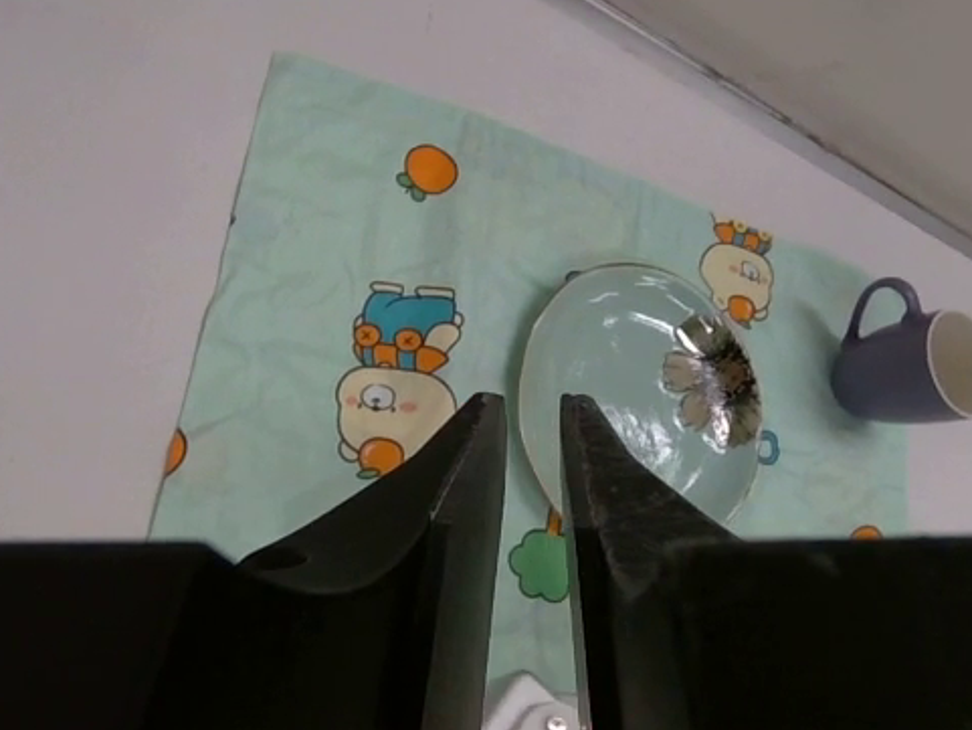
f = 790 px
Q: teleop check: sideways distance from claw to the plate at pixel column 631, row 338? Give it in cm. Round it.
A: right: 6
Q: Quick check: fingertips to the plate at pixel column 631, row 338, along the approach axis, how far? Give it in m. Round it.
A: 0.26
